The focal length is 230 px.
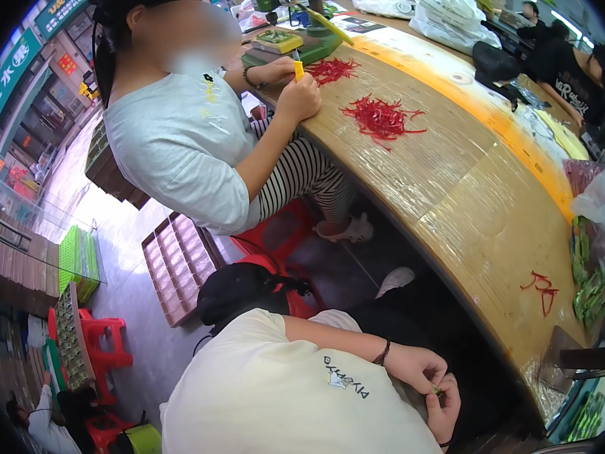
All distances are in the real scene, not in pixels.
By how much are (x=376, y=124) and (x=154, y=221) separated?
69.35 inches

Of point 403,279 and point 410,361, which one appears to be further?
point 403,279

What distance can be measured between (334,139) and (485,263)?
1.096ft

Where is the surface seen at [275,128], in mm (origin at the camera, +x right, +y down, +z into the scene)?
(-53, -190, 419)

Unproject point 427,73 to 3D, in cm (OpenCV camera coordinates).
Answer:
(31.4, -39.9, 43.8)

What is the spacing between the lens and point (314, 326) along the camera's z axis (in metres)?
0.352

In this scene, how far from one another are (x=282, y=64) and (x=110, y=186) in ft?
2.534

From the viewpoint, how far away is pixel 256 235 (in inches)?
34.43

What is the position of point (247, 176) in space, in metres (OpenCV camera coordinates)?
(-0.107, -0.098, 0.439)

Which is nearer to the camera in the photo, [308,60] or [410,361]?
[410,361]

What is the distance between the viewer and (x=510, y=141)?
1.070 feet

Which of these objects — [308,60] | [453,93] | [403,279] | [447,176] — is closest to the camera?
[447,176]

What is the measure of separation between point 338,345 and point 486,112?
58.0 cm

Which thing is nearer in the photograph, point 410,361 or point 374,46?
point 410,361

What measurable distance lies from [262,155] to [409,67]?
45.4 cm

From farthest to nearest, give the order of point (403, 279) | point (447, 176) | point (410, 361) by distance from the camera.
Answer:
point (403, 279) > point (447, 176) > point (410, 361)

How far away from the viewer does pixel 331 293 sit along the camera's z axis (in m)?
1.108

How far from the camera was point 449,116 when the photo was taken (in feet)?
1.233

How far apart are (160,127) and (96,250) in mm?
2478

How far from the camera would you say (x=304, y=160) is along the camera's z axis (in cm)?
62.7

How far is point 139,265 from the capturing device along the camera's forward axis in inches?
56.30

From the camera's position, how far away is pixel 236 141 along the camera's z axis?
0.444 meters

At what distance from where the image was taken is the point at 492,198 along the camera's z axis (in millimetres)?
299
